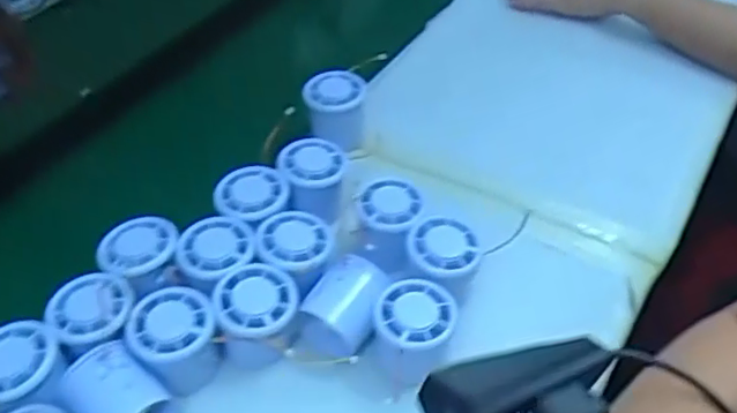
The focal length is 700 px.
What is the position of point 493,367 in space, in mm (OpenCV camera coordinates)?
(44, 57, 248)

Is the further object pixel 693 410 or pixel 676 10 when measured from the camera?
pixel 676 10

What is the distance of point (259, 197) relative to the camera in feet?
1.79

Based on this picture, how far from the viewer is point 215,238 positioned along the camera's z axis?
1.697 feet

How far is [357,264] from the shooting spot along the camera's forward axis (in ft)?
1.66

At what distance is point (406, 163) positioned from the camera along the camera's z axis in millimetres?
702

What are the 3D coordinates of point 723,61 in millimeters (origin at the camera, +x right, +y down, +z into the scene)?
(399, -163, 791)

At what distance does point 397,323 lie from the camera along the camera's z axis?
47.5 cm

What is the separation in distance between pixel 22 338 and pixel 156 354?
87 millimetres

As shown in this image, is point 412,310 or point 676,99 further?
point 676,99

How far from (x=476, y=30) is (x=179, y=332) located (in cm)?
53.4

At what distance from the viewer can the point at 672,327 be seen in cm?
98.8

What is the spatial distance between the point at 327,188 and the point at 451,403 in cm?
33.6

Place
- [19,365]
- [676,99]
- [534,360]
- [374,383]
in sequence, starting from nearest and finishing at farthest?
[534,360] → [19,365] → [374,383] → [676,99]

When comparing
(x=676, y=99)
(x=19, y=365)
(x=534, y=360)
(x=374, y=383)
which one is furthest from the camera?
(x=676, y=99)

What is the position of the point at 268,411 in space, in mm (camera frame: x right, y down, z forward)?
(-71, 146, 502)

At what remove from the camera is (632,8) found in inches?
32.29

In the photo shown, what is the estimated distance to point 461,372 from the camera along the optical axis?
0.24 m

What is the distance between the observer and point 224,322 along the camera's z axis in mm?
471

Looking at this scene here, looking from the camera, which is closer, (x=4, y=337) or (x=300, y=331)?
(x=4, y=337)

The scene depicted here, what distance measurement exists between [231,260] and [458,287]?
0.17 metres

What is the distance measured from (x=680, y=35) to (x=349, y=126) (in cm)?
43.1

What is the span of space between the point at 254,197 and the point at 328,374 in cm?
14.6
